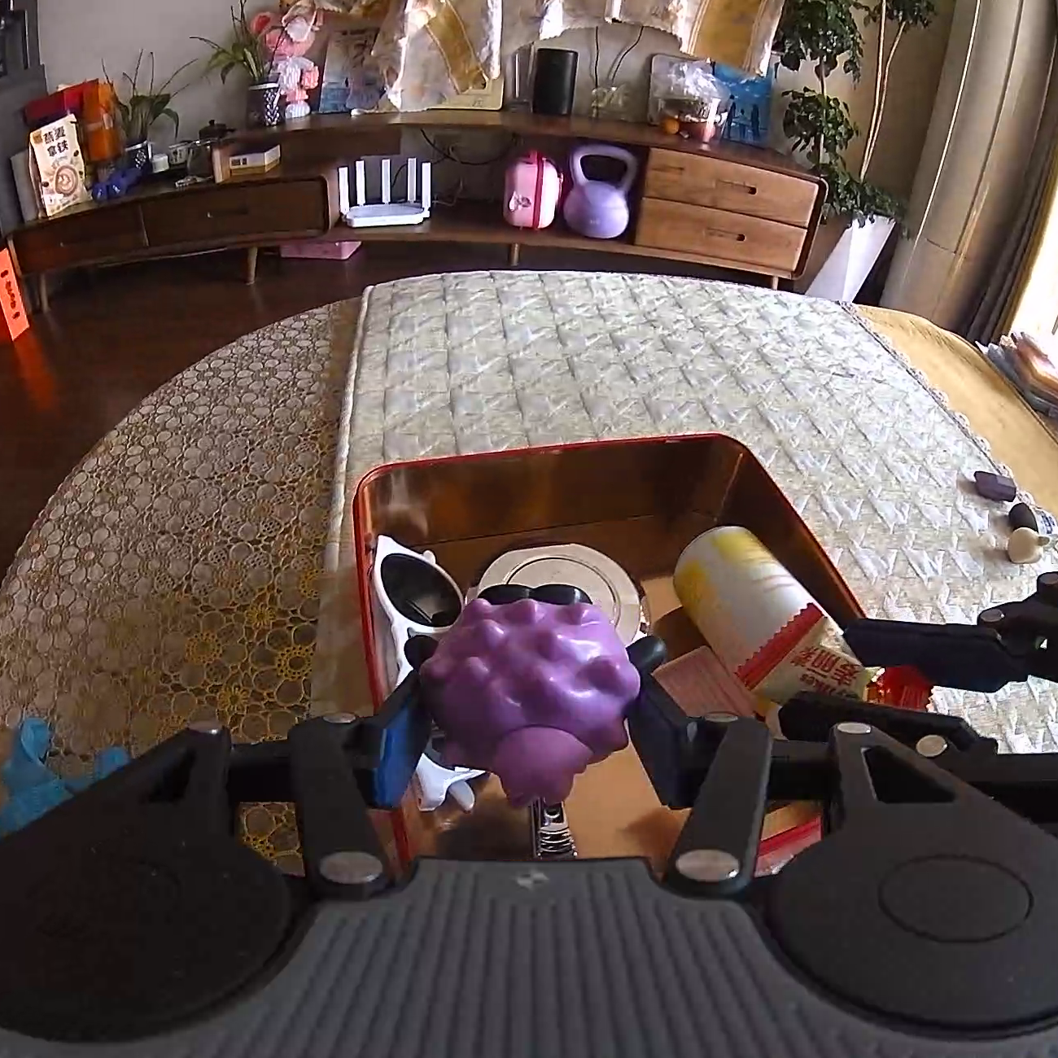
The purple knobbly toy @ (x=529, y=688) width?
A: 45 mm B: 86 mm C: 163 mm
A
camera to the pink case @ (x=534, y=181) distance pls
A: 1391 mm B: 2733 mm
A
